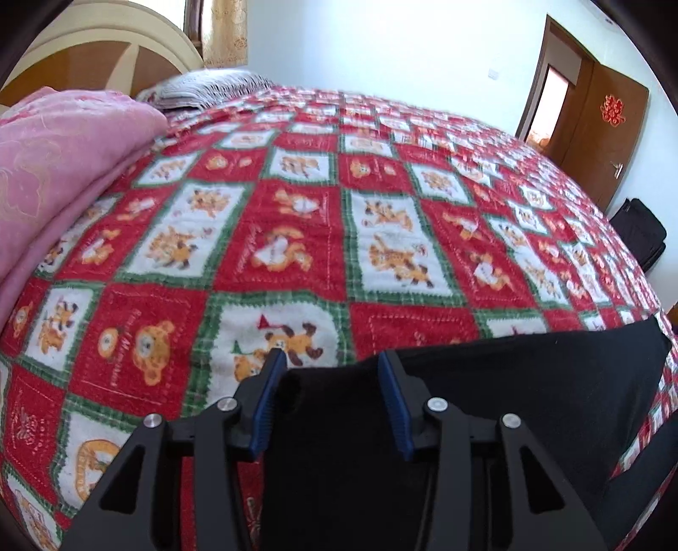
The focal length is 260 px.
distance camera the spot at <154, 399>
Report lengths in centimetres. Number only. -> 11.0
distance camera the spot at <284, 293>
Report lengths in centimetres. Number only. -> 16.9
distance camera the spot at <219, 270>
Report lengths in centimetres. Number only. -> 17.6
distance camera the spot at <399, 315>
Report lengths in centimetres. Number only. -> 17.1
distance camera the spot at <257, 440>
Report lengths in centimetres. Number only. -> 6.1
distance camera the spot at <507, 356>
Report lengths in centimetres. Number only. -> 13.0
